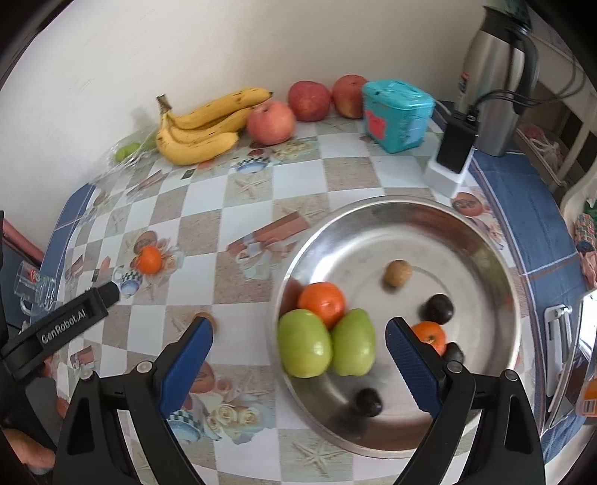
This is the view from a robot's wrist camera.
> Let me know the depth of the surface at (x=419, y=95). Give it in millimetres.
Estimated at 205 millimetres.
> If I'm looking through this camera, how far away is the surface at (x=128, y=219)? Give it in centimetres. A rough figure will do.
Depth: 31 centimetres.
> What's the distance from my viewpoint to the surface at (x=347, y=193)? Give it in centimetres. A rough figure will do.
About 25 centimetres from the camera.
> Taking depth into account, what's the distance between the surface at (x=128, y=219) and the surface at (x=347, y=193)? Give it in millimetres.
The distance is about 355 millimetres.
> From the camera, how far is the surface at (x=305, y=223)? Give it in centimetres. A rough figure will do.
Estimated at 25 centimetres.
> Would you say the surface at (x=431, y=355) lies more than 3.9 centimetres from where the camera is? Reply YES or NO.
YES
